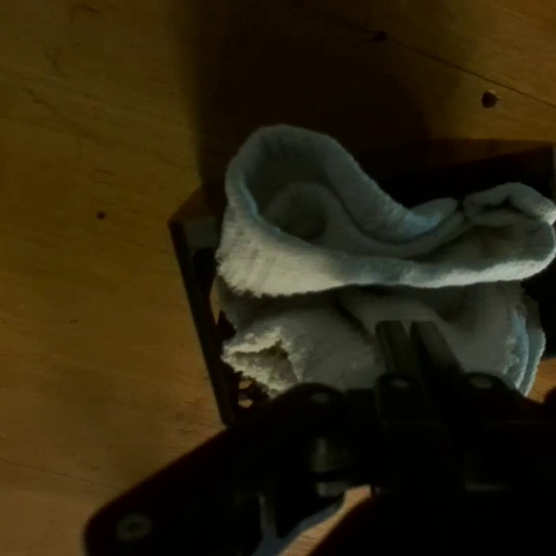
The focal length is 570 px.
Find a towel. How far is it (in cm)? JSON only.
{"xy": [340, 261], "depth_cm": 16.1}
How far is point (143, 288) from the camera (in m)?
0.328
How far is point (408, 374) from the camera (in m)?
0.133
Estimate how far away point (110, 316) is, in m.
0.331
